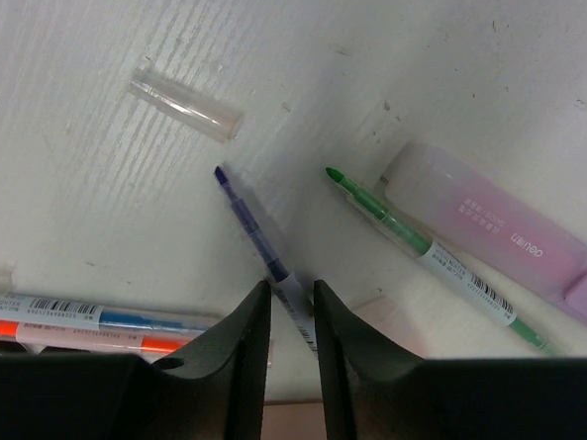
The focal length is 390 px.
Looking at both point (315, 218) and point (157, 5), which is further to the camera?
point (315, 218)

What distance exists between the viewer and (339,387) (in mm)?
85

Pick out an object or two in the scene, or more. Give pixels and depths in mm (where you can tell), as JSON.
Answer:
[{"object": "violet pen", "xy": [257, 236], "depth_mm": 142}, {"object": "lilac highlighter", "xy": [495, 236], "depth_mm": 131}, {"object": "clear cap", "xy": [185, 105]}, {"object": "blue pen", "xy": [129, 315], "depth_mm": 151}, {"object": "orange pen", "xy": [89, 333], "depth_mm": 152}, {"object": "green pen", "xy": [426, 251], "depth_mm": 139}]

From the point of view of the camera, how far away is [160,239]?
0.467ft

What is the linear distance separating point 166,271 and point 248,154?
0.056 meters

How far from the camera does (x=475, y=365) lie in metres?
0.033

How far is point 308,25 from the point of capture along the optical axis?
0.116 metres

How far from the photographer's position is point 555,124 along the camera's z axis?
0.416ft

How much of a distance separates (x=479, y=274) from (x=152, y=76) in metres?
0.134

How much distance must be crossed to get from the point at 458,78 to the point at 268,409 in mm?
147

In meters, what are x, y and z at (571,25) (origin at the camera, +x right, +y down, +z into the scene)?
(0.083, -0.058, 0.116)

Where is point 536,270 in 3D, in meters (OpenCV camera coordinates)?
(0.086, 0.018, 0.135)

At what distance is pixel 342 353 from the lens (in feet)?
0.261

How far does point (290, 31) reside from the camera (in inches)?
4.60

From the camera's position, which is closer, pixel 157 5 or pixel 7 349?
pixel 157 5

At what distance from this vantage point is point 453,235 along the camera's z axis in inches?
5.29

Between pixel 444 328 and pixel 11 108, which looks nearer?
pixel 11 108

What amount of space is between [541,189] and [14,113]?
0.178 m
